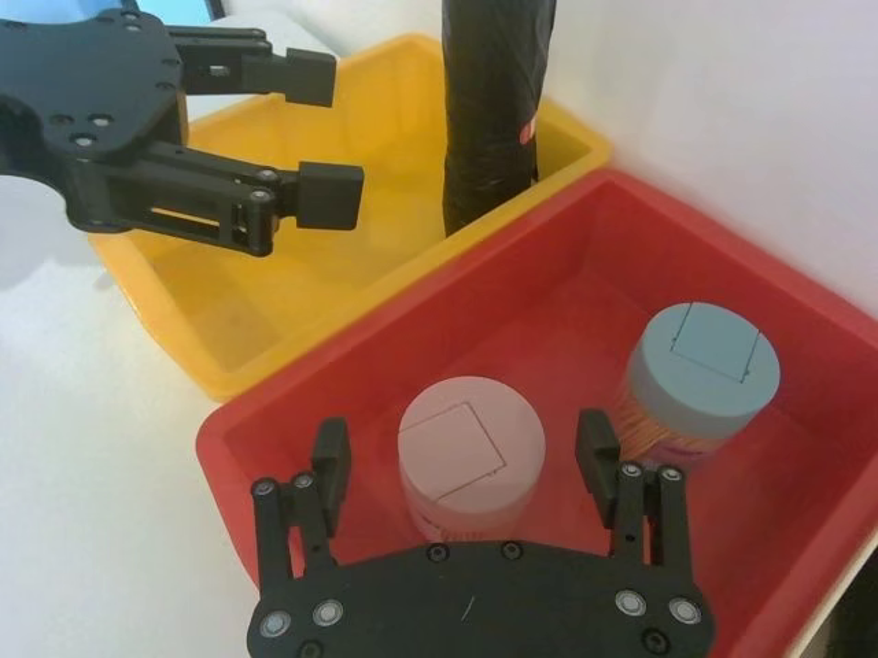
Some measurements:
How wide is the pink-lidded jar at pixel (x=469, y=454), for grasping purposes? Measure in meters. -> 0.048 m
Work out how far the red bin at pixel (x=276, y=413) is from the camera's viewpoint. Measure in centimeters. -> 21.1 cm
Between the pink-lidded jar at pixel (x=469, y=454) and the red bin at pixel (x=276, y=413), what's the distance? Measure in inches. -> 3.2 in
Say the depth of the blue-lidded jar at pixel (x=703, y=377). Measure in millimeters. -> 192 mm
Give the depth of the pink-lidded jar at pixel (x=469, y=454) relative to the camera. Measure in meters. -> 0.177 m
